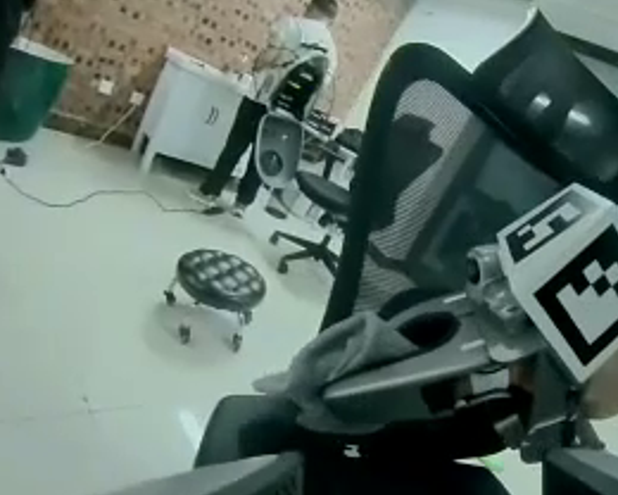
> Which is further off, the surface at <533, 44> or the surface at <146, 122>?
The surface at <146, 122>.
> Depth-wise, which is further back, the surface at <212, 317> or the surface at <398, 151>?
The surface at <212, 317>.
> The surface at <431, 10> is how far from the camera? Roughly is fine.
Roughly 11ft.
> Checking: how far is the surface at <533, 474> from my camera right now? Roughly is fine.
Roughly 4ft.
> Please estimate how far the surface at <146, 122> lies from the surface at <533, 474>. Roughly is fine.
Roughly 11ft.
> I'd like the distance from the camera to the surface at <131, 198>. Roughly is fine.
Roughly 7ft.
